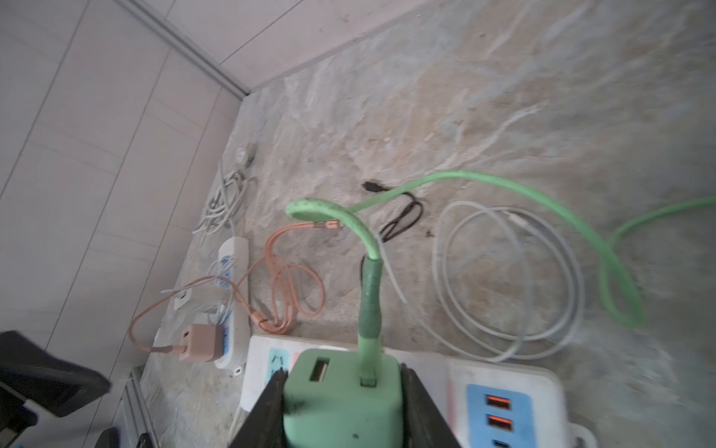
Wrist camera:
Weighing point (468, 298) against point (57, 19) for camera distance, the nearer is point (468, 298).
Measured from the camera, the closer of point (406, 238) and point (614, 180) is point (614, 180).
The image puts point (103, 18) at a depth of 51.2 centimeters.
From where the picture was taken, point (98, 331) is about 58.1 centimeters away.
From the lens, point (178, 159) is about 64.1 centimeters away.
